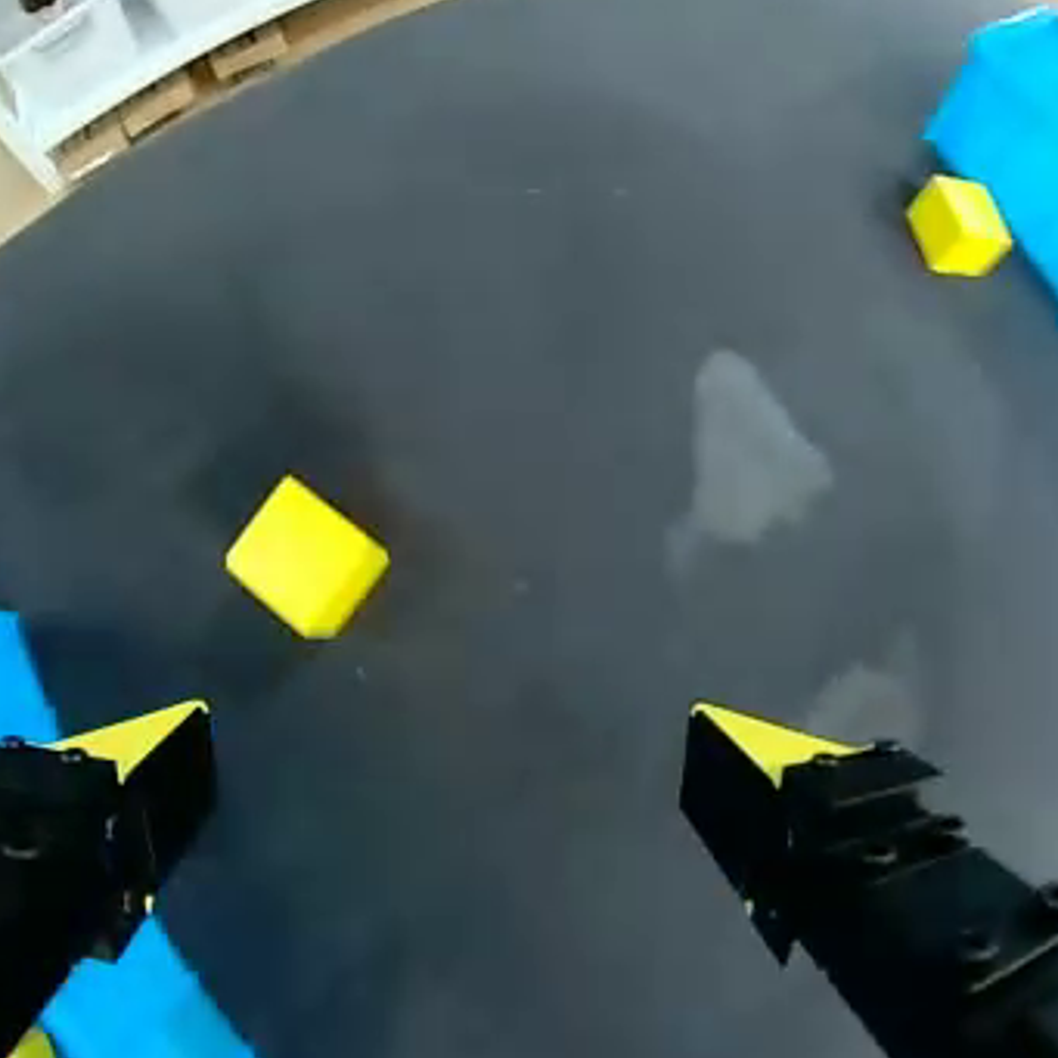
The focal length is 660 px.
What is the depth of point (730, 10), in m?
0.258
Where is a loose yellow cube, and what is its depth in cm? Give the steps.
Location: (302, 556)
Endpoints: (269, 609), (342, 516)
Span in the image = √((342 − 269)² + (609 − 516)²) = 118 px
Physical span ≈ 3.1 cm
Distance = focal length × physical span / span in the image = 660 × 3.1 / 118 = 17.3 cm
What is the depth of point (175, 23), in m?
0.995
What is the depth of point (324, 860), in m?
0.173
